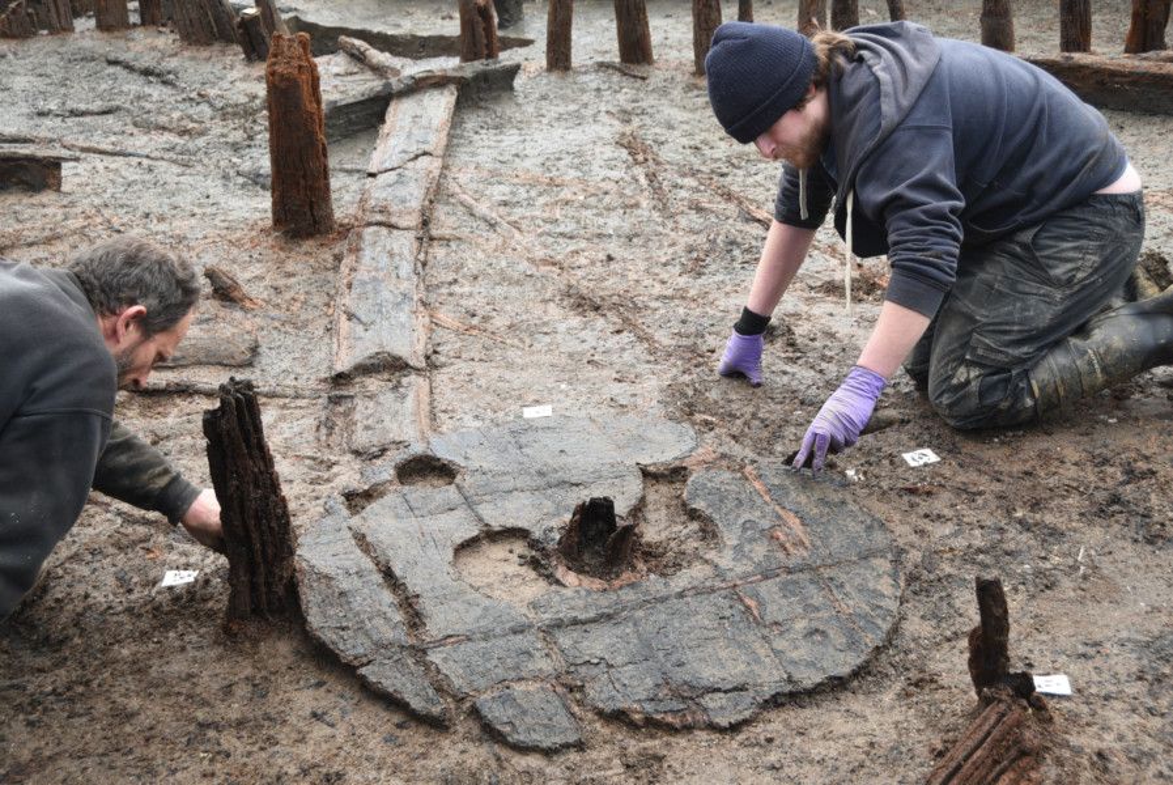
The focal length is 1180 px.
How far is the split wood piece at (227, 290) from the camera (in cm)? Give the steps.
Endpoints: (206, 265), (250, 309)
Real span ≈ 27.3 cm
Span in the image = √((250 − 206)² + (309 − 265)²) = 62 px
Distance from the camera = focal length × real span ÷ span in the image = 1180 × 27.3 ÷ 62 = 519.6 cm
